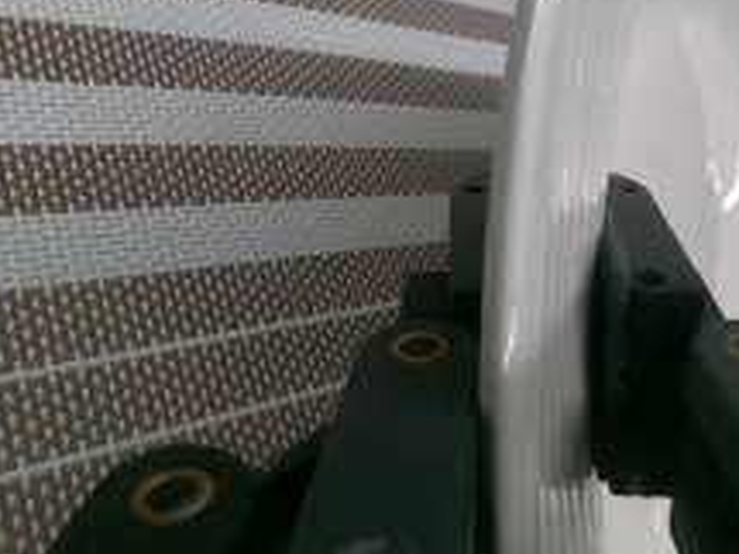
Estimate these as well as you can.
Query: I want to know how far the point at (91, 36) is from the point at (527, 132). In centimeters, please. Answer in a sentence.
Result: The Euclidean distance from the point at (91, 36) to the point at (527, 132) measures 9.3 cm.
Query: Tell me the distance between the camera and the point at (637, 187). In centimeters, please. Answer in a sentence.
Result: The point at (637, 187) has a depth from the camera of 9.7 cm.
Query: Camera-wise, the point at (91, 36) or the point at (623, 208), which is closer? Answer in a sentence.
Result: Looking at the point at (91, 36) and the point at (623, 208), the camera sits closer to the point at (623, 208).
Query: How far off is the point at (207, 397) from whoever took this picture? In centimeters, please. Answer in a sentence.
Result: The camera is separated from the point at (207, 397) by 12.5 cm.
